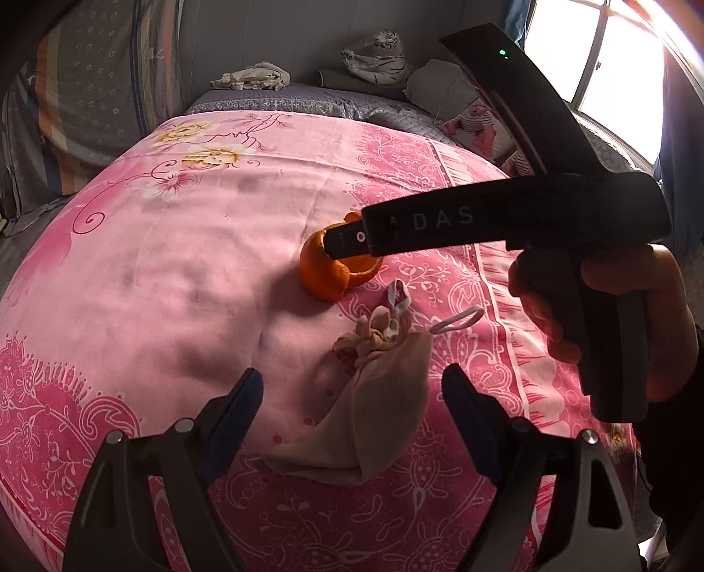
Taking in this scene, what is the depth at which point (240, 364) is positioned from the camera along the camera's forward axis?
135mm

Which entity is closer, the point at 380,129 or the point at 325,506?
the point at 325,506

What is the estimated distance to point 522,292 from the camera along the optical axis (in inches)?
4.47

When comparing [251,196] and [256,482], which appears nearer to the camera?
[256,482]

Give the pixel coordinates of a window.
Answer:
(616,66)

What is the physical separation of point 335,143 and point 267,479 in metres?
0.388

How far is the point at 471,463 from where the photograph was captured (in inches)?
4.77

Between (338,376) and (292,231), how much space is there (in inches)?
4.98

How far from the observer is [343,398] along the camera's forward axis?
0.401 ft

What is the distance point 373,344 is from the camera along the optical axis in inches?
5.22

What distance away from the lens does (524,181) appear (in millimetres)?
67

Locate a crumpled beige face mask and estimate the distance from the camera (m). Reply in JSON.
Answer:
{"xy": [379, 396], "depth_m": 0.111}

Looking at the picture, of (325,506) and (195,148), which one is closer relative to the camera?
(325,506)

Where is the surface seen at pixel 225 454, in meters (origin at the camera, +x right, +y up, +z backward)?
(-0.043, -0.053, -0.074)

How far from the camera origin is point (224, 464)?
7.1cm

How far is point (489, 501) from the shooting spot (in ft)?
0.347

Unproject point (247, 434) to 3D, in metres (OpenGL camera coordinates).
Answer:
(-0.050, -0.065, -0.112)

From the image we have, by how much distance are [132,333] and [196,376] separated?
57 millimetres

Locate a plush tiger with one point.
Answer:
[379, 57]

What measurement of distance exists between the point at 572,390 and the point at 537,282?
0.445 feet
